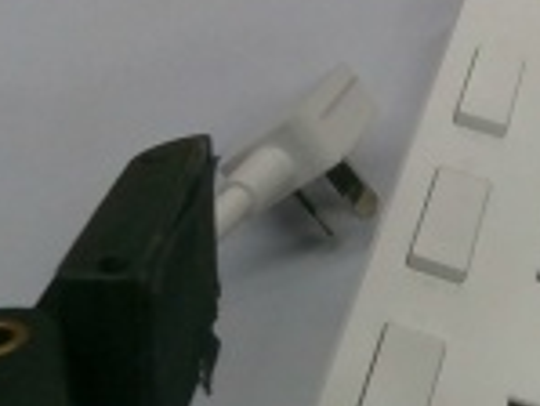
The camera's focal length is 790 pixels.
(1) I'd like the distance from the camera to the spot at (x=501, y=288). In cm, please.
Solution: about 17.9 centimetres
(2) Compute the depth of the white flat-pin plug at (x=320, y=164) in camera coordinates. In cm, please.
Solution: about 18.8 centimetres
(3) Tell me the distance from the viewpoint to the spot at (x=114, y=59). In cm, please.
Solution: about 24.9 centimetres
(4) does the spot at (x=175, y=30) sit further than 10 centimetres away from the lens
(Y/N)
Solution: Y
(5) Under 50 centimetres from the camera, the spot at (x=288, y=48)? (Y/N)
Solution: Y
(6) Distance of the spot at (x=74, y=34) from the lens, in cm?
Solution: about 25.5 centimetres
